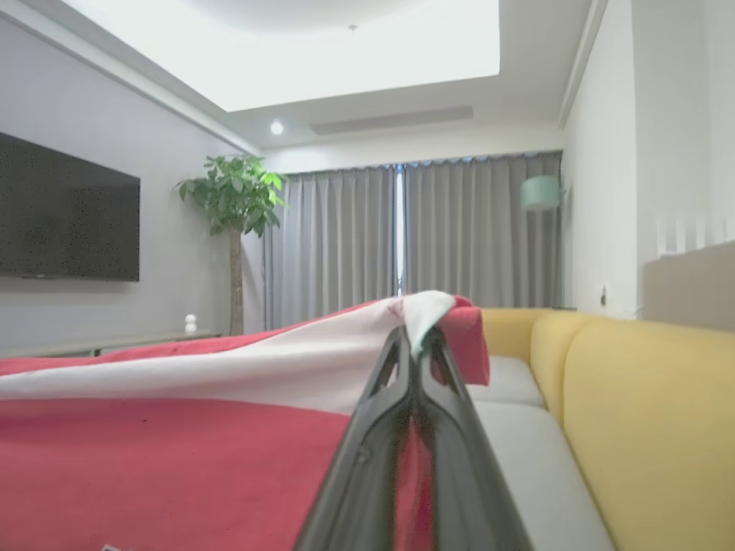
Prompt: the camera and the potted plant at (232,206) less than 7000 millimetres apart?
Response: Yep.

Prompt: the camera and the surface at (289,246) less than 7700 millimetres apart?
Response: Yep.

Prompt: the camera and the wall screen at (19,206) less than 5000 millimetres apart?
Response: Yep.

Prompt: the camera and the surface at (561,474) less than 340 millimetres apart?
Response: Nope.

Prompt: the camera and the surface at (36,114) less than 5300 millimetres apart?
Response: Yep.

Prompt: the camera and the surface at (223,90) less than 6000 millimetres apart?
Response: Yep.

